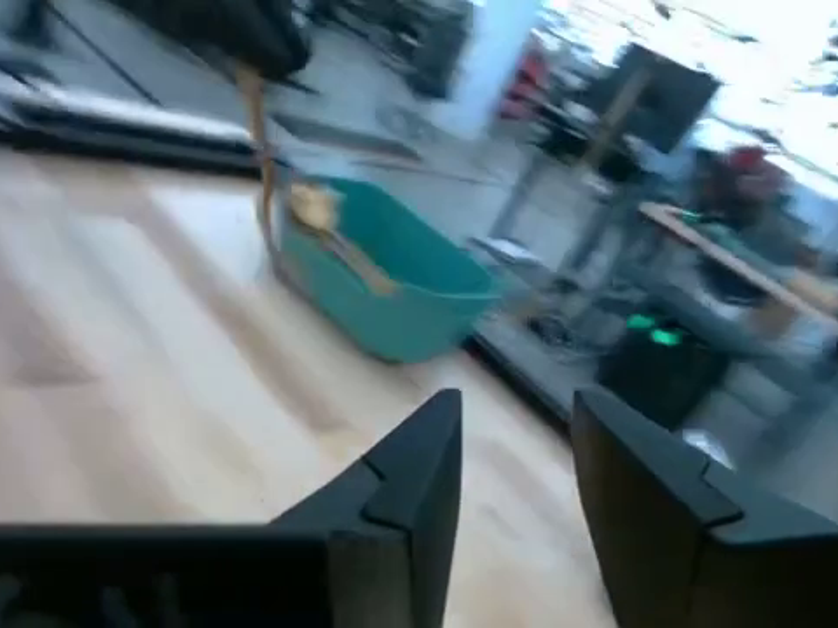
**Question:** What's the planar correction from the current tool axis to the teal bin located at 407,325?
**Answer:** It's 2.4in to the left and 4.4in down in the gripper's frame.

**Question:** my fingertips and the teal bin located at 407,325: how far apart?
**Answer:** Around 13.8in, I'd say.

